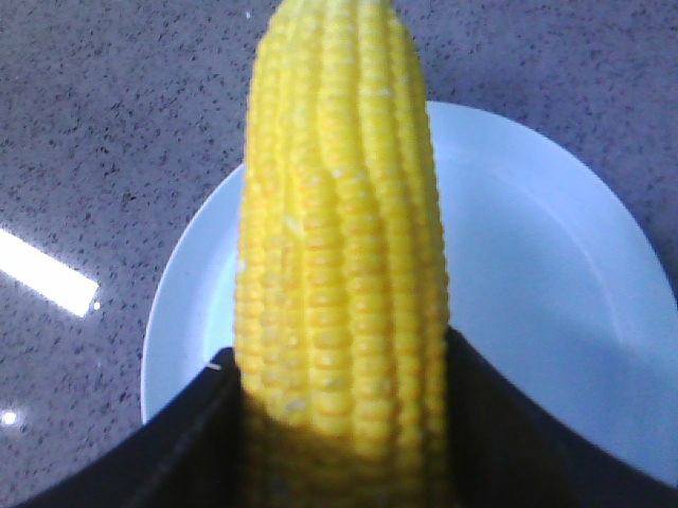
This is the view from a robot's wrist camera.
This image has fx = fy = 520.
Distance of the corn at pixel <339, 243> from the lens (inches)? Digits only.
3.6
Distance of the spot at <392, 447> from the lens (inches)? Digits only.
3.4
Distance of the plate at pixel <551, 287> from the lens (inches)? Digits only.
7.2
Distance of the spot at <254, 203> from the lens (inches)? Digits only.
4.1
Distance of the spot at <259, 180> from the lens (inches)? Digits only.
4.1
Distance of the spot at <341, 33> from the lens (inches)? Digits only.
4.2
